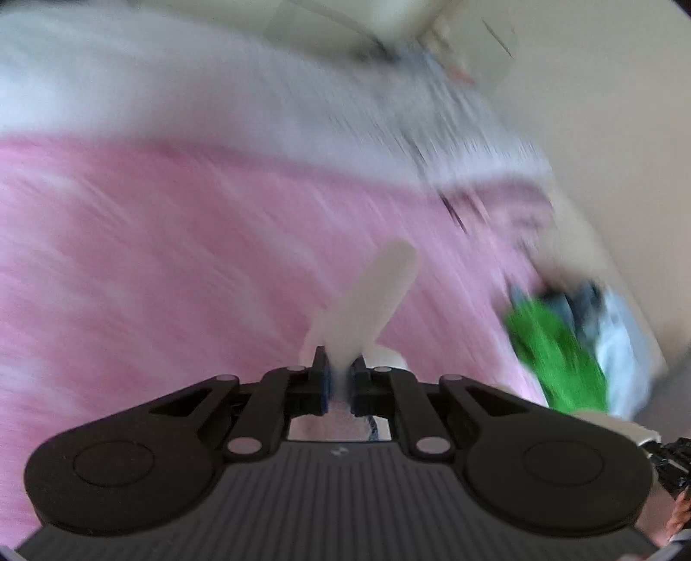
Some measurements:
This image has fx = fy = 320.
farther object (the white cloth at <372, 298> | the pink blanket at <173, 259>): the pink blanket
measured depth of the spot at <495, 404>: 7.9 centimetres
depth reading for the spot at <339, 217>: 56.9 centimetres
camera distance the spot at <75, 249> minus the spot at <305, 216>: -24.3 centimetres
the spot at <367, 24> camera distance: 147.7 centimetres
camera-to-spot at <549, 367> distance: 58.6 centimetres
